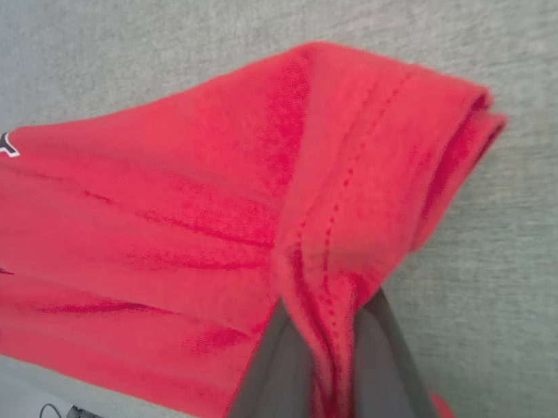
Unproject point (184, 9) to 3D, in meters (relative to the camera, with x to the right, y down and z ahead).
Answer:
(-0.036, -0.076, 0.131)

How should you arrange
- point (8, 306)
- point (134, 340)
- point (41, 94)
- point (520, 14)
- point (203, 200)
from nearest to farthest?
point (520, 14) < point (203, 200) < point (134, 340) < point (41, 94) < point (8, 306)

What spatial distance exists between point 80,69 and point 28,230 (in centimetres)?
8.8

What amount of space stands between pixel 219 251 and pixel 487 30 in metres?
0.11

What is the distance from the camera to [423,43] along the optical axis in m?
0.09

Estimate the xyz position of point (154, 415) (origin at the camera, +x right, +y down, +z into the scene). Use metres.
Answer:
(-0.067, 0.111, 0.186)

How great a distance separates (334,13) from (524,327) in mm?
107

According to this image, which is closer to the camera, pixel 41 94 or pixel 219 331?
pixel 219 331

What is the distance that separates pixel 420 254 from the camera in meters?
0.10

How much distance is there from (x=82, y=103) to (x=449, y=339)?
7.23 inches

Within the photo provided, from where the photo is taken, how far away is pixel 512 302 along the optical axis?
3.35 inches

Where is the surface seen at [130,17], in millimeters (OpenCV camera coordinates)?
(-63, -81, 147)

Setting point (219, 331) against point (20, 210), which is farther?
point (20, 210)

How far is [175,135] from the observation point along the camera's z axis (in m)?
0.13

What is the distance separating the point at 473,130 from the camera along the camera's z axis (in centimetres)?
8.2

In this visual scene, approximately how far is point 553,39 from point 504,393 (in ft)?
0.32

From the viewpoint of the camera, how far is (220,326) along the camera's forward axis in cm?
13.3

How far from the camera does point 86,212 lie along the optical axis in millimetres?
159

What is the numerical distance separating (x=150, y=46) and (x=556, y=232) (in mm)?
157

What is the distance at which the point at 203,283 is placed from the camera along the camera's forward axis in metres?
0.13

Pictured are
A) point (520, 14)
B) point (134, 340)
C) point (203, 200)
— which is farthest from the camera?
point (134, 340)

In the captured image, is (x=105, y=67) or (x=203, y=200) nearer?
(x=203, y=200)

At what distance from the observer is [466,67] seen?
0.278 ft
